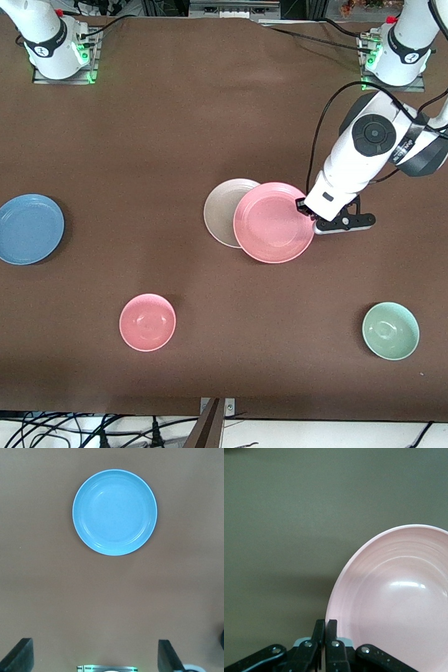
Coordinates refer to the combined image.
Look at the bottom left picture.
Please tell me the depth of the blue plate located at (115, 512) as seen from the camera.
52.0 cm.
depth of pixel (199, 501)
51.1 cm.
Let me know the depth of pixel (164, 577).
57.1 cm.
